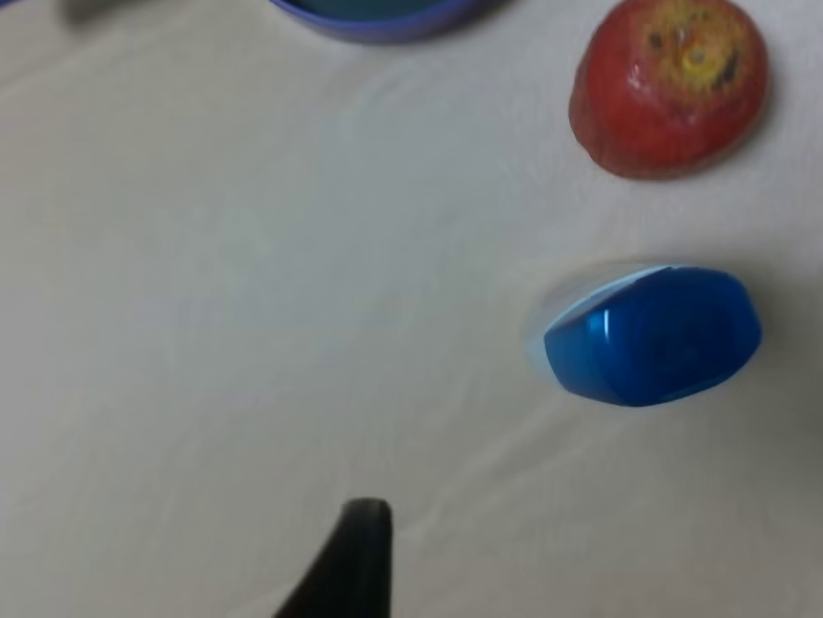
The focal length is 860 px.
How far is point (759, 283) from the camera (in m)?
0.382
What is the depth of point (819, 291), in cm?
37.9
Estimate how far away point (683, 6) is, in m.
0.323
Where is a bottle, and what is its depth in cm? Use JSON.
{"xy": [653, 334], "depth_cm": 22.8}
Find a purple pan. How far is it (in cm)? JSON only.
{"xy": [380, 23], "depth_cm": 36.7}
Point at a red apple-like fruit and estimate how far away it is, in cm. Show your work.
Location: (669, 79)
Endpoints: (588, 47), (755, 124)
Apparent size = √((755 − 588)² + (124 − 47)²) = 184 px
Actual size ≈ 7.0 cm
Depth = focal length × actual size ÷ apparent size = 860 × 7.0 ÷ 184 = 32.7 cm
